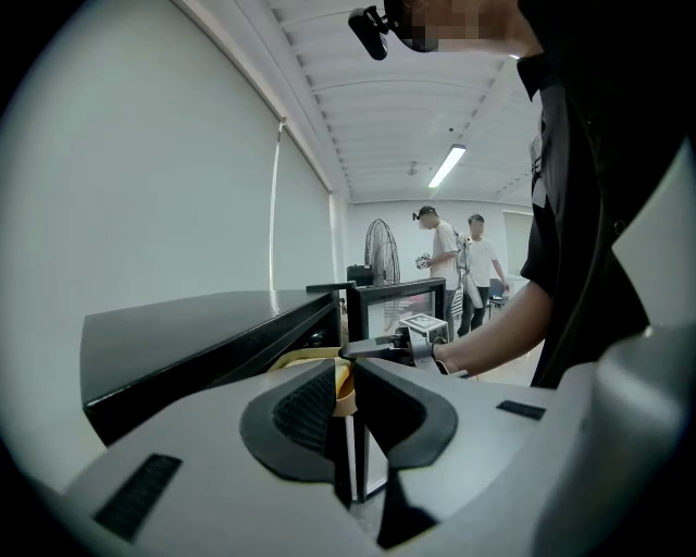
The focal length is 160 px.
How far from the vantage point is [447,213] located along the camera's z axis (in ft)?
10.263

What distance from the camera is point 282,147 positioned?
3.977ft

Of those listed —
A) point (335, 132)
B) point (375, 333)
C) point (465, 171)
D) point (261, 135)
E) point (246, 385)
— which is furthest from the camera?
point (465, 171)

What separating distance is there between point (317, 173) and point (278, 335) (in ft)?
8.187

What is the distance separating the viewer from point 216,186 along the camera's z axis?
2.191 ft

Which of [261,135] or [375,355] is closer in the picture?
[375,355]

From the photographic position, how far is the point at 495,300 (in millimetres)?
2399

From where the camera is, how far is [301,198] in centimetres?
168.9

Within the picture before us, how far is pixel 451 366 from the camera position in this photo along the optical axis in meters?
0.206

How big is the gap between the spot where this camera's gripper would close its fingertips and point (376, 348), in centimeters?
13.9

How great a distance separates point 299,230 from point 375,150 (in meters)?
1.728

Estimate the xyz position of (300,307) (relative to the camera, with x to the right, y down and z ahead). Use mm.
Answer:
(-52, 34, 188)

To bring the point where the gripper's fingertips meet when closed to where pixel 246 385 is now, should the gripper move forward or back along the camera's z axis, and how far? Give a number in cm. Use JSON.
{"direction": "back", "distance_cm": 4.4}

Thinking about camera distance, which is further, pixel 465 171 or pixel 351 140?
pixel 465 171

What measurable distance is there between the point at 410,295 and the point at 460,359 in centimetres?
24.4

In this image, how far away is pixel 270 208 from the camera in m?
1.158

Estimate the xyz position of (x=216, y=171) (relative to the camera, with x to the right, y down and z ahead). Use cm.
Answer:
(-67.8, -57.2, 64.8)

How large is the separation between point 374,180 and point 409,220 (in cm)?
113.7

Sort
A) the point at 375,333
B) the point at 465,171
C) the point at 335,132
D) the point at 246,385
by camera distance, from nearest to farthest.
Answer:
the point at 246,385 → the point at 375,333 → the point at 335,132 → the point at 465,171

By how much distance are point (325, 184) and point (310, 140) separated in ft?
2.974

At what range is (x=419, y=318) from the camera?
29.0 centimetres

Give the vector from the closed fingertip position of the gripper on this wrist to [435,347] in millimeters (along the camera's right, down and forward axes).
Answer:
(134, 55, 116)

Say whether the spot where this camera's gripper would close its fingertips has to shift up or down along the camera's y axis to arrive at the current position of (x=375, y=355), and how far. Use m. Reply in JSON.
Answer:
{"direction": "down", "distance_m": 0.062}

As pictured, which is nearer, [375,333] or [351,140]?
[375,333]

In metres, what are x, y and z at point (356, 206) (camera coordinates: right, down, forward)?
(0.265, -1.630, 3.502)

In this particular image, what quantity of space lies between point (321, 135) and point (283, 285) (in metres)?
1.781

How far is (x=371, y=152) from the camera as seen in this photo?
210.3cm
